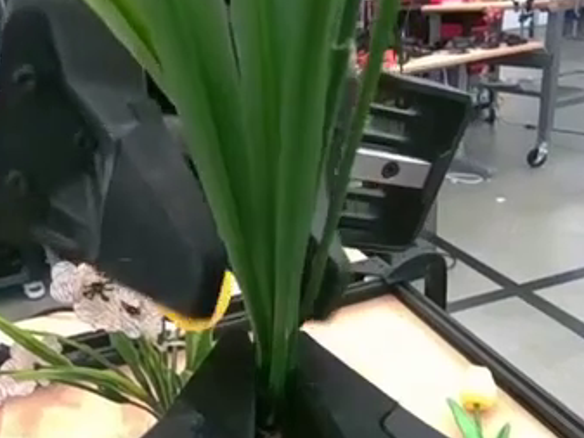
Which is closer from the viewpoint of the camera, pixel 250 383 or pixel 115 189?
pixel 250 383

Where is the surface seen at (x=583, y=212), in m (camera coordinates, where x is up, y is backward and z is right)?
(0.029, -3.194, 1.526)

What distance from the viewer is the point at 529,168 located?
3875 millimetres

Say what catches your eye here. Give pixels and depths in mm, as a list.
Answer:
- leafy green artificial flower stalk (267, 146): 84 mm

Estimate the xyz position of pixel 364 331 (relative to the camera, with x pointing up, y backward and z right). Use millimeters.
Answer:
(-147, -739, 92)

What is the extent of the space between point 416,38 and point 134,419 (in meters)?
3.964

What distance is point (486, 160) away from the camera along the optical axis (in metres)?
4.088

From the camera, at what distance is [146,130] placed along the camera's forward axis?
0.381ft

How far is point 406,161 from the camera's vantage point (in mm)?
191

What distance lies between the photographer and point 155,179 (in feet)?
0.350

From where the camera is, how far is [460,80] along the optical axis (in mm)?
3925

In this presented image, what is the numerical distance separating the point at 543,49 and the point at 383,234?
395.4 centimetres

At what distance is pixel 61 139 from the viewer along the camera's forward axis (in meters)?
0.128

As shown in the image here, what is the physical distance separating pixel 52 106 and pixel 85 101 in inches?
0.57

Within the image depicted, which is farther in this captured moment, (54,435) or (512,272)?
(512,272)

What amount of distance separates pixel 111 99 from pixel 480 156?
4283 mm

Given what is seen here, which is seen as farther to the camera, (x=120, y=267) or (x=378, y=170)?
(x=378, y=170)

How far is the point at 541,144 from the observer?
3928 millimetres
